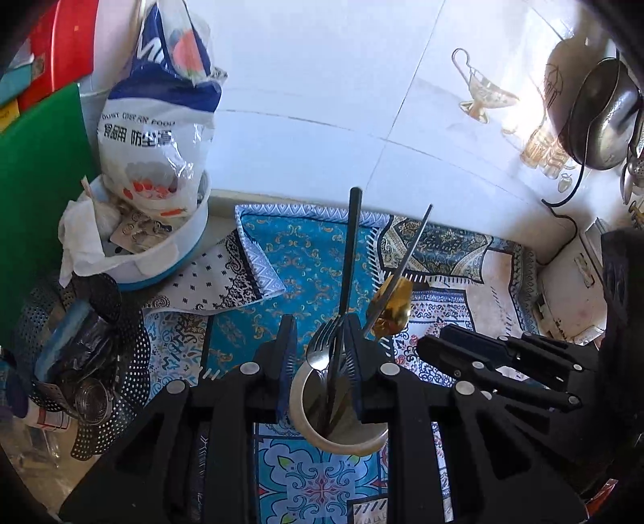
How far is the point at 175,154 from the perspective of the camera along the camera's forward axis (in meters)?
0.18

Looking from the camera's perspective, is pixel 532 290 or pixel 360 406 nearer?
pixel 360 406

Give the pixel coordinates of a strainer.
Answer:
[637,168]

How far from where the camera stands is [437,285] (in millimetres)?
388

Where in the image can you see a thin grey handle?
[414,241]

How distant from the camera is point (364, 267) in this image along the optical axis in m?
0.38

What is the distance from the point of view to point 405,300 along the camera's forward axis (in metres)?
0.18

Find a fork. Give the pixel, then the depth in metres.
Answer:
(319,350), 0.175 metres

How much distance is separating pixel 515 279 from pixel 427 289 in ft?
0.88

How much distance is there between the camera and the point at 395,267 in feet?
1.29

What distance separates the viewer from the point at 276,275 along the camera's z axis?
30.9 cm

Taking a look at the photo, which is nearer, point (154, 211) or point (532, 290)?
point (154, 211)

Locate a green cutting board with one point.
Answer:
(36, 201)

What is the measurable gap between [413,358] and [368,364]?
254mm

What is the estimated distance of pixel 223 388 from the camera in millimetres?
69

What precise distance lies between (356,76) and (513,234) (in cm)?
44.2

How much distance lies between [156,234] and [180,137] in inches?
4.55

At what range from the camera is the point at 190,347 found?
0.24 meters

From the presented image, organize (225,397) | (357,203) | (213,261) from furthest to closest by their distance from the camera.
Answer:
(213,261), (357,203), (225,397)

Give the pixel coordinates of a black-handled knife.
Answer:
(350,250)

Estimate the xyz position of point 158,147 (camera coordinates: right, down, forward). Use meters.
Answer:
(-0.145, -0.099, 0.167)

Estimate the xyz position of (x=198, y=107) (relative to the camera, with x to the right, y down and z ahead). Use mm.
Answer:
(-101, -124, 155)

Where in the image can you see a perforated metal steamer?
[120, 362]
